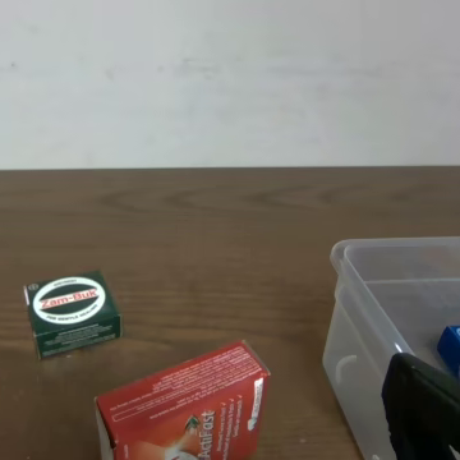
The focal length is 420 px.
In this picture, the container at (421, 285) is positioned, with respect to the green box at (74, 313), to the right.
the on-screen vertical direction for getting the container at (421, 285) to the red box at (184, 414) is down
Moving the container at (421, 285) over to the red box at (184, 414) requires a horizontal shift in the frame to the left.
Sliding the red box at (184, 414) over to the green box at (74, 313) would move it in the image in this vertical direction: up.
